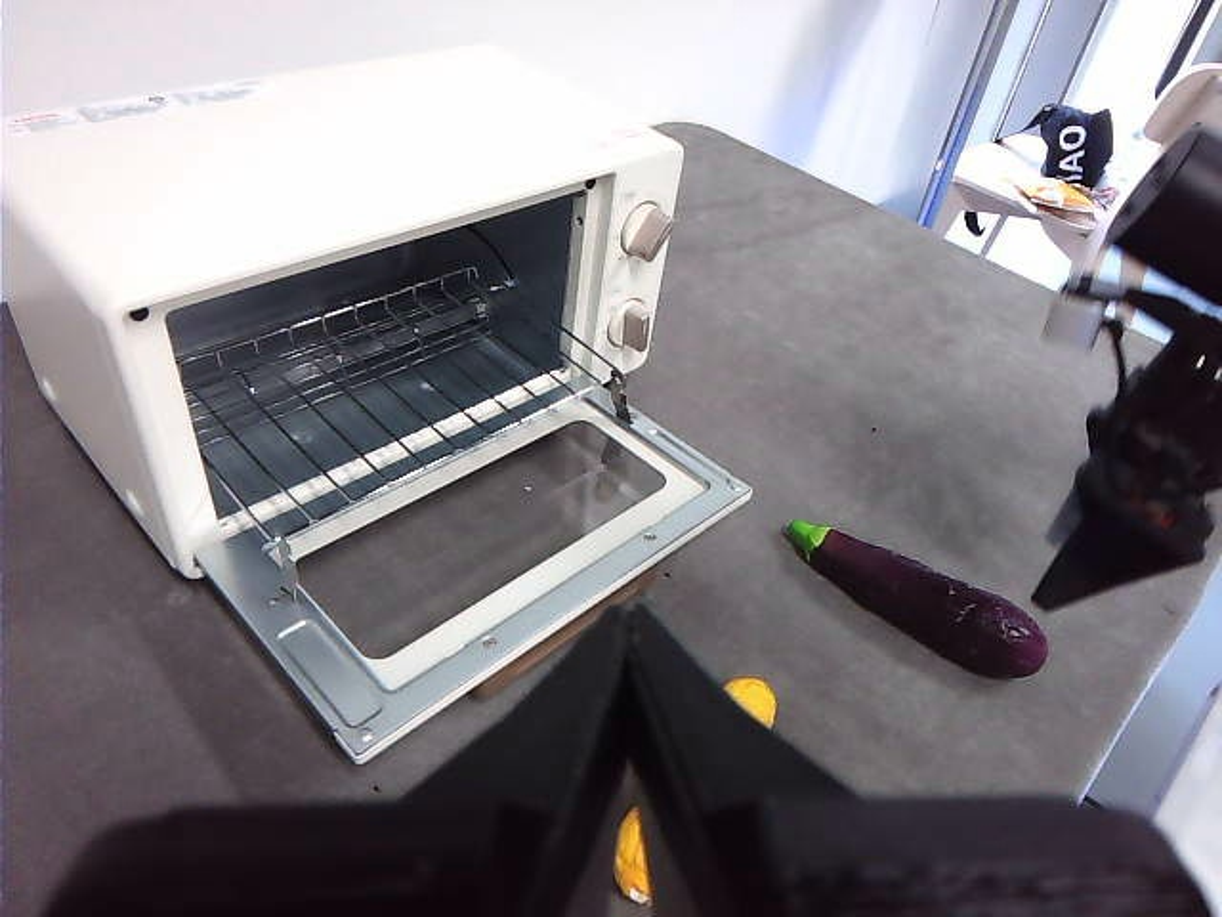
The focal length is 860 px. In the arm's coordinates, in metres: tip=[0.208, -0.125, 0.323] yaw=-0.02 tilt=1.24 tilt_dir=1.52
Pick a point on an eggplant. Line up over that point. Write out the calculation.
Eggplant: pixel (927, 598)
Where the gripper would land: below the picture
Error right in the picture ~ 0.212 m
Error up in the picture ~ 0.278 m
Picture right, in the arm's axes = (cos(yaw), sin(yaw)) = (cos(-0.02), sin(-0.02)) = (1.000, -0.020)
Picture up, in the arm's axes = (-sin(yaw), cos(yaw)) = (0.020, 1.000)
Move = error right * picture right + error up * picture up = 0.212 * (1.000, -0.020) + 0.278 * (0.020, 1.000) = (0.218, 0.274) m
Goal = tip + move = (0.208, -0.125) + (0.218, 0.274) = (0.426, 0.149) m
Distance to move = sqrt(0.218**2 + 0.274**2) = 0.350 m
Lined up to begin with (within 0.02 m)? 0.350 >= 0.02, so no
